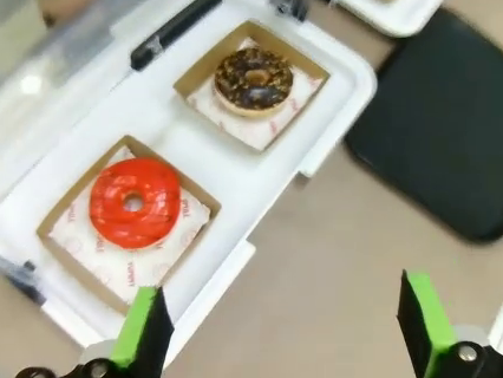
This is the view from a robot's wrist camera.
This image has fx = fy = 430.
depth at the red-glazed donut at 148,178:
16.5 inches
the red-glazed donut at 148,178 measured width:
3.6 inches
